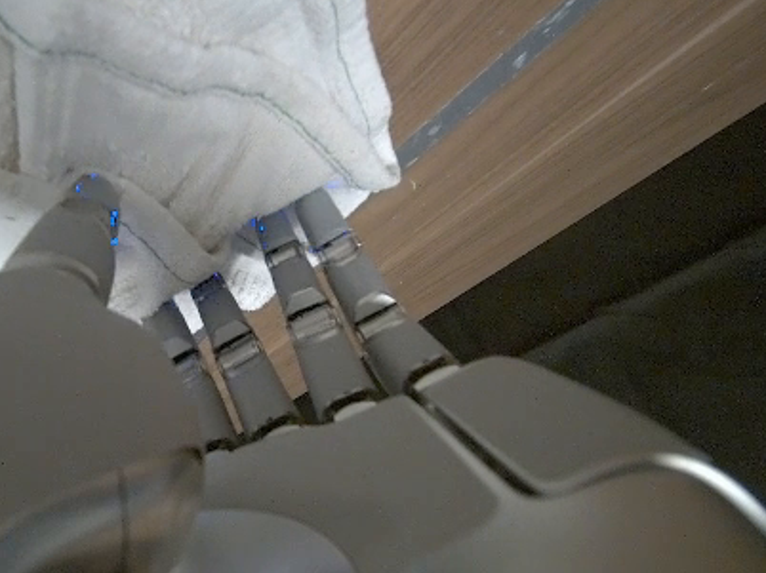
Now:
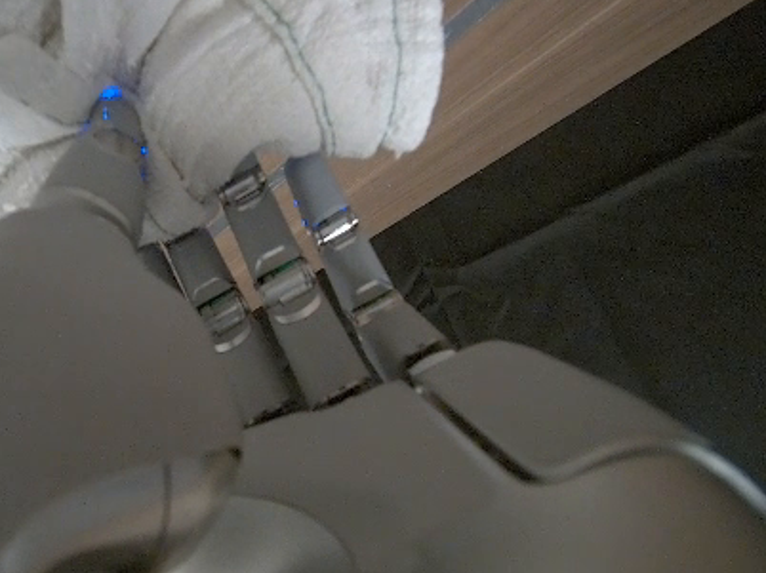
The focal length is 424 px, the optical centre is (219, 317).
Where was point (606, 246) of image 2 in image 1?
[655, 349]
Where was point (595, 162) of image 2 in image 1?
[624, 261]
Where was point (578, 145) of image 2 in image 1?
[602, 245]
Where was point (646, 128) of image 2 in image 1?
[674, 226]
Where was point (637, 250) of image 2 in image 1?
[692, 353]
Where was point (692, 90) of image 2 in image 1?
[717, 188]
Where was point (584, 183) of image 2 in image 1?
[615, 282]
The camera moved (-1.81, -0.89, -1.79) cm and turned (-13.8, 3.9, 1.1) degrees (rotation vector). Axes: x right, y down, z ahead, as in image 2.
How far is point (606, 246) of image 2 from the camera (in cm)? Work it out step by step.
Same point in image 1: (655, 349)
Lens distortion: small
With the camera's turn undone = (655, 349) rotated by (13.8, -3.9, -1.1) degrees = (604, 240)
Parallax in y = 240 - 246 = -6 px, too small to triangulate
Estimated depth ≈ 34.8 cm
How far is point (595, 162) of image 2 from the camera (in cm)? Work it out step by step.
Same point in image 1: (624, 261)
Lens distortion: small, but non-square pixels can throw off triangulation
Estimated depth ≈ 34.9 cm
